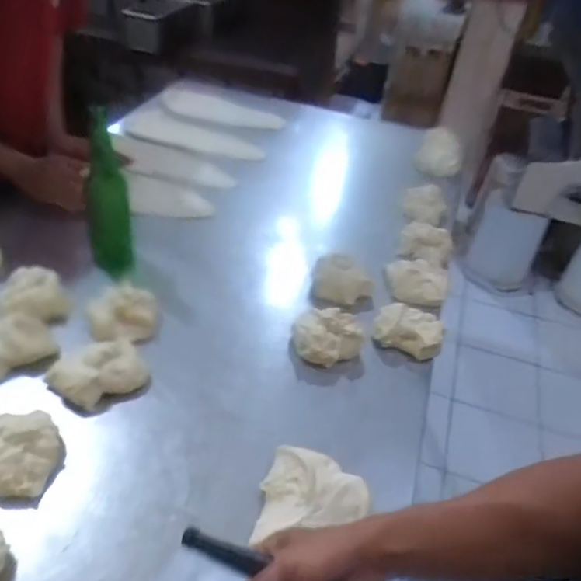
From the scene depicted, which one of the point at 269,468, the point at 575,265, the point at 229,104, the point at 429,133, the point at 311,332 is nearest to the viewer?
the point at 269,468

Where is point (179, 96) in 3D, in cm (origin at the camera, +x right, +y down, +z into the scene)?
(-31.8, -55.6, 156.1)

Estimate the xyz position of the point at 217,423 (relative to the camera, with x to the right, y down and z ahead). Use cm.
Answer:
(-10.0, 18.4, 75.1)

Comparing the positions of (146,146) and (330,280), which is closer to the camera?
(330,280)

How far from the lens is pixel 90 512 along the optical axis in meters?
0.626

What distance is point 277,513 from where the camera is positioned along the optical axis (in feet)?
2.055

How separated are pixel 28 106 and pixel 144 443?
104.2cm

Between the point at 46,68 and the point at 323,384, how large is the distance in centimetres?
100.5

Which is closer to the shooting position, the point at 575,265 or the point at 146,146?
the point at 146,146

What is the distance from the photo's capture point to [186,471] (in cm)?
67.8

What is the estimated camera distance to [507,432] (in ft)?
6.945

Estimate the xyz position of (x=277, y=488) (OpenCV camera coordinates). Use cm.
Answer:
(-1.5, 23.5, 64.6)

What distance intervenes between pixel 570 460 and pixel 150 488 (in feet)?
1.507

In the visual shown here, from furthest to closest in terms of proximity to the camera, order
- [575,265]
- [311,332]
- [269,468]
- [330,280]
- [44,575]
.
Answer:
[575,265]
[330,280]
[311,332]
[269,468]
[44,575]

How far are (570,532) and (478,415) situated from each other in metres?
1.752

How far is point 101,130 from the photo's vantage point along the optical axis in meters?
0.894

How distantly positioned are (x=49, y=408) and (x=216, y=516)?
0.996ft

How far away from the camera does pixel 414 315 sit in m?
0.889

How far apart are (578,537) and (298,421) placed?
403 mm

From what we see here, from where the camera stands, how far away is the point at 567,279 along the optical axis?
96.44 inches

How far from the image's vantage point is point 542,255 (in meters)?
2.666

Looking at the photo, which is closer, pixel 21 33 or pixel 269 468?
pixel 269 468

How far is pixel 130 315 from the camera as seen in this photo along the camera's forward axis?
0.853 metres
